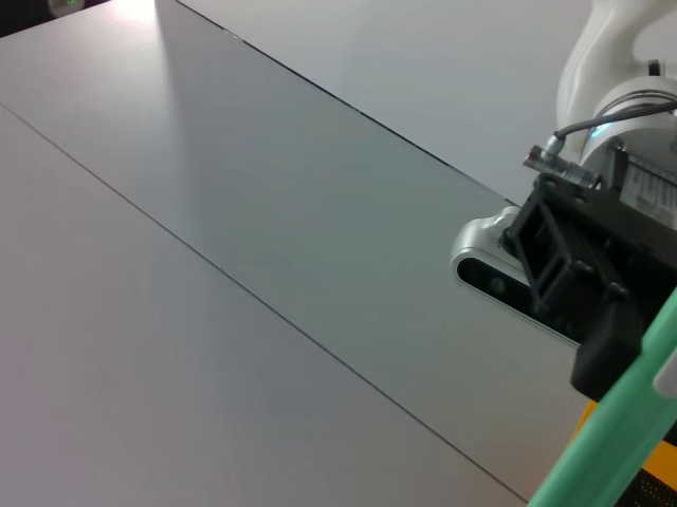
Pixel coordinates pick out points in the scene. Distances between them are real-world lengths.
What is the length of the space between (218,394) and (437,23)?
0.58 metres

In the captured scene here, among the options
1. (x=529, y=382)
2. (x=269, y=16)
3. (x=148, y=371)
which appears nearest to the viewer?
(x=148, y=371)

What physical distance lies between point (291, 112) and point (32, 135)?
370 millimetres

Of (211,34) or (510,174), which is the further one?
(211,34)

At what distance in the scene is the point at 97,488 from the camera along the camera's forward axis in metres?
0.58

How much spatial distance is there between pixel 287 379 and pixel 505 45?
0.52 meters

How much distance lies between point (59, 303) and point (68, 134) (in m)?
0.29

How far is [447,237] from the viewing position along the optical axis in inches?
34.77

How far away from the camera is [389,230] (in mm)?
871

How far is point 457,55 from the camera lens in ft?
2.94

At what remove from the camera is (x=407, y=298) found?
2.608 ft

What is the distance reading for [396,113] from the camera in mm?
1007

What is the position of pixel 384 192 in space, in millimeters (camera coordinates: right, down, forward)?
(76, -91, 922)

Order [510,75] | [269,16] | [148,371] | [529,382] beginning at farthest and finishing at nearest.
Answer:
[269,16] > [510,75] > [529,382] > [148,371]

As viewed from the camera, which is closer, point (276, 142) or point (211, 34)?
point (276, 142)

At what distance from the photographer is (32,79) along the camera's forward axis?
36.85 inches

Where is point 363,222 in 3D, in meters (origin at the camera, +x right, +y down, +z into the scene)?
(0.043, -0.046, 0.873)

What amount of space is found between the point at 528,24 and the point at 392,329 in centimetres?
42.2

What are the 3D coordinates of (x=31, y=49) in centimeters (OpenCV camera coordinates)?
(-45.4, -31.4, 98.5)

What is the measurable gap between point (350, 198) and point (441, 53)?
241 mm

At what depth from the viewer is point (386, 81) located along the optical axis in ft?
3.24

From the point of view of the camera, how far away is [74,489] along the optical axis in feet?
1.88

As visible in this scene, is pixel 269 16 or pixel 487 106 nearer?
pixel 487 106
